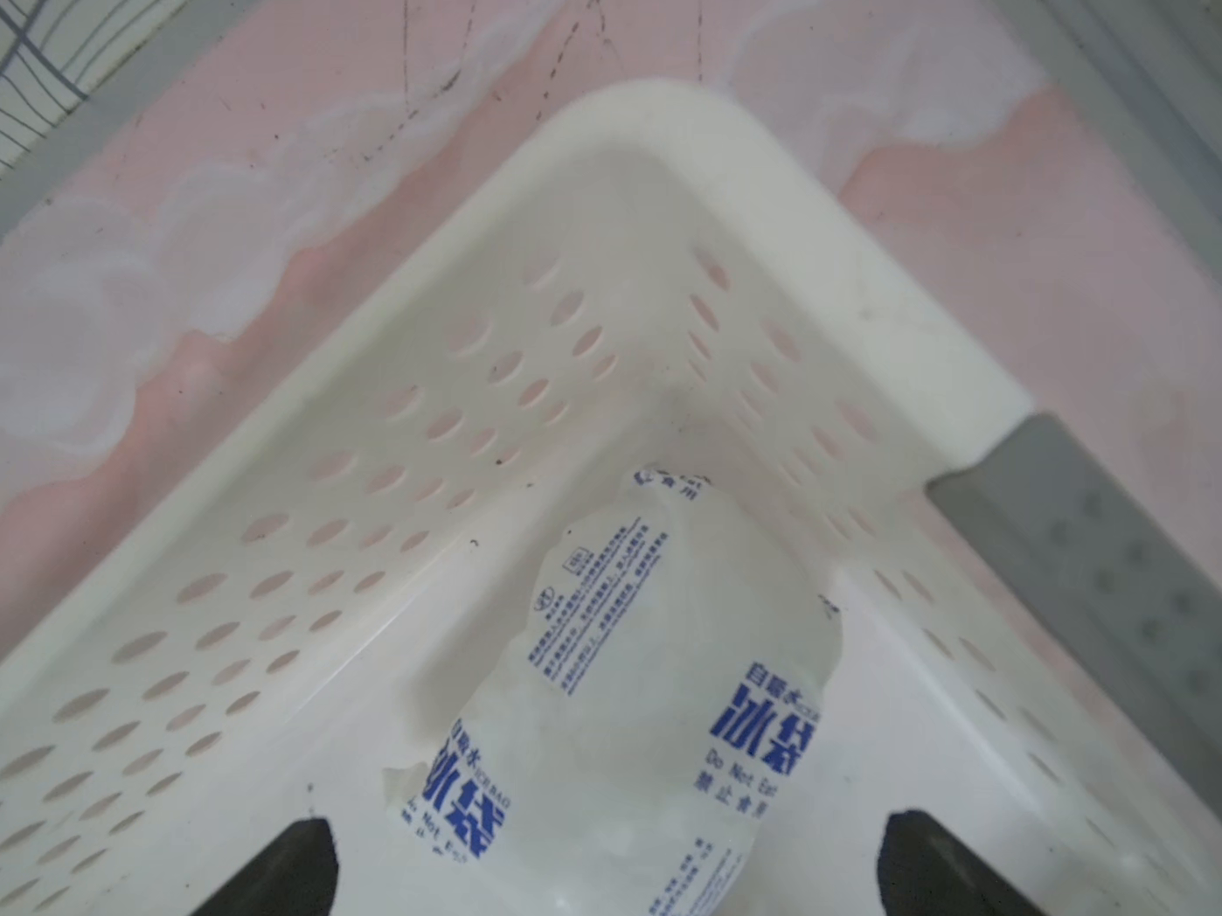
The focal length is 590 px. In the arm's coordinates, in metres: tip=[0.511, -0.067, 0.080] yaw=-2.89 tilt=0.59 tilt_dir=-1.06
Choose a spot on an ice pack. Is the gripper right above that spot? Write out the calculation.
Ice pack: at (643, 708)
Where the gripper would land: (623, 799)
Offset right in the picture ~ 0.004 m
Offset up in the picture ~ 0.015 m
Picture right, in the arm's axes = (cos(yaw), sin(yaw)) = (cos(-2.89), sin(-2.89)) = (-0.969, -0.249)
Picture up, in the arm's axes = (-sin(yaw), cos(yaw)) = (0.249, -0.969)
Move = offset right * picture right + offset up * picture up = 0.004 * (-0.969, -0.249) + 0.015 * (0.249, -0.969) = (0.000, -0.016) m
New position = tip + move = (0.511, -0.067) + (0.000, -0.016) = (0.511, -0.083) m
Length of the move = sqrt(0.000**2 + (-0.016)**2) = 0.016 m
Lined up (within 0.02 m)? 0.016 < 0.02, so yes
